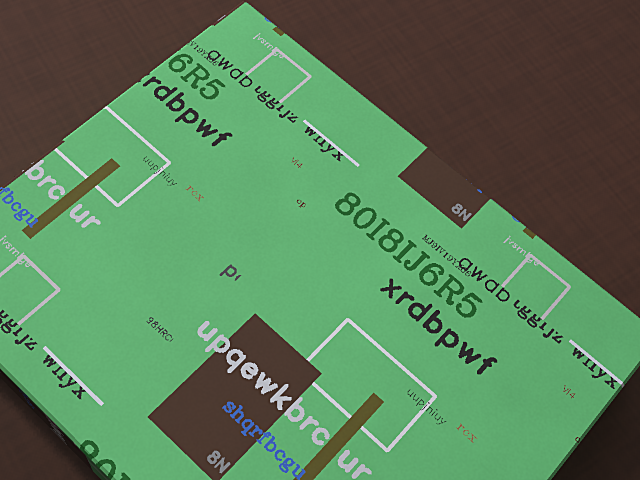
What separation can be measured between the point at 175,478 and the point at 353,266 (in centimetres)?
7.0

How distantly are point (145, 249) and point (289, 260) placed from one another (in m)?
0.037

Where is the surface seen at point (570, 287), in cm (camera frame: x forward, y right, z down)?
(25.2, 6.7, 1.3)

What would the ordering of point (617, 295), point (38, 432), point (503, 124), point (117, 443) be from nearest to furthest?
point (117, 443) < point (38, 432) < point (617, 295) < point (503, 124)

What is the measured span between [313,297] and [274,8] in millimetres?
114

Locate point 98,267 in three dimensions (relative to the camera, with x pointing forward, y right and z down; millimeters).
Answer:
(240, -56, 7)

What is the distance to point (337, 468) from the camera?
22.4cm

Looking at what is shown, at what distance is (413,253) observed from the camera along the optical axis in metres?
0.252

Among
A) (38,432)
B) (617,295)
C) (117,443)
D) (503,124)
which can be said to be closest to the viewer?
(117,443)

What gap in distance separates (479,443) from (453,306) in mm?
36

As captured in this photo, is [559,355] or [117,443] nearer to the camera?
[117,443]

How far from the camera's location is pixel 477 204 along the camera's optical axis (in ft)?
0.854

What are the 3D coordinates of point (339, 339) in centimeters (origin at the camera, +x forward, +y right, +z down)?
(23.9, 0.5, 2.5)

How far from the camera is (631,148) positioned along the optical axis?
0.301 metres

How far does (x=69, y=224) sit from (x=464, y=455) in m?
0.115

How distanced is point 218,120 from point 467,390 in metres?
0.100

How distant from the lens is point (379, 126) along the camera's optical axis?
268 millimetres

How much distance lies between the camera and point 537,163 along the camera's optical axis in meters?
0.295

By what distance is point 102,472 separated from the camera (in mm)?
222

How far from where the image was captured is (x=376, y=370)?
0.236m

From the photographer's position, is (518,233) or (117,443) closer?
(117,443)

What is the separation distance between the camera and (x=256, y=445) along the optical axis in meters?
0.225

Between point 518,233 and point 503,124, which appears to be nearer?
point 518,233
